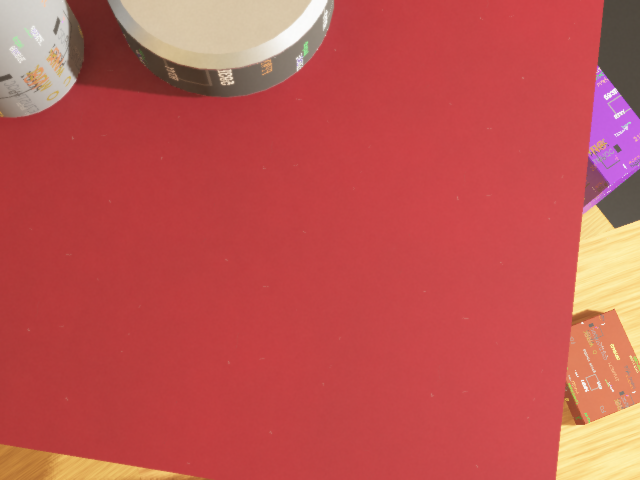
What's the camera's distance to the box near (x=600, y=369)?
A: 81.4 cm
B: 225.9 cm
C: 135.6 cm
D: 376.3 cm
A
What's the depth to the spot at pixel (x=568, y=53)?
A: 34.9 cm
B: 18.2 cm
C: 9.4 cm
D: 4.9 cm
A
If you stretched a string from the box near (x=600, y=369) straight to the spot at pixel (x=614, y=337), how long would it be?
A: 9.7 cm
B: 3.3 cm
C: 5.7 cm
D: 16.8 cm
B
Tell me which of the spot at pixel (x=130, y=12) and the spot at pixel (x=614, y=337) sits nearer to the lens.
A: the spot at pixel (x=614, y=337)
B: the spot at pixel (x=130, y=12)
B
